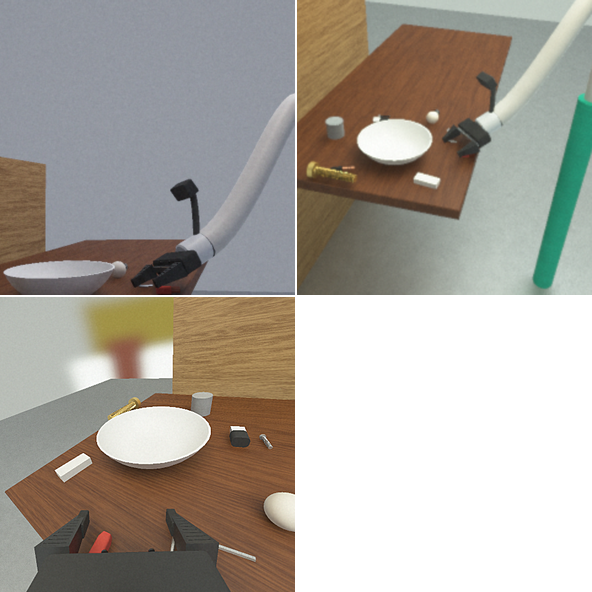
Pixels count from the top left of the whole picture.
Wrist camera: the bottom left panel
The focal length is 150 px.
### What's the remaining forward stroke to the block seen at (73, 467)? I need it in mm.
94

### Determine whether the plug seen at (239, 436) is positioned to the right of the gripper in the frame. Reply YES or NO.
YES

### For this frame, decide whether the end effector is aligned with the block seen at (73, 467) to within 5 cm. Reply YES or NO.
NO

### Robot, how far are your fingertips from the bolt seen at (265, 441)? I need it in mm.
253

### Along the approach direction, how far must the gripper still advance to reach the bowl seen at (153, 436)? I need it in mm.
159

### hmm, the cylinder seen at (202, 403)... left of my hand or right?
right

